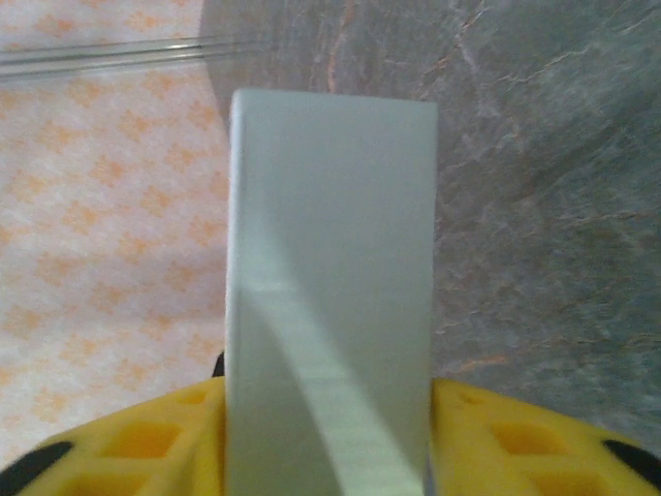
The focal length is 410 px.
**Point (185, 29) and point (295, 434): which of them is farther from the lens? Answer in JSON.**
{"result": "point (185, 29)"}

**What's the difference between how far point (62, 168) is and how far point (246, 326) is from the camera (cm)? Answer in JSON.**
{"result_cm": 60.2}

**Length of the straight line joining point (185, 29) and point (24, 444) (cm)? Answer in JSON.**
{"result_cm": 74.5}

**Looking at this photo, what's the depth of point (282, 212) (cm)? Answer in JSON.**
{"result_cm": 8.0}

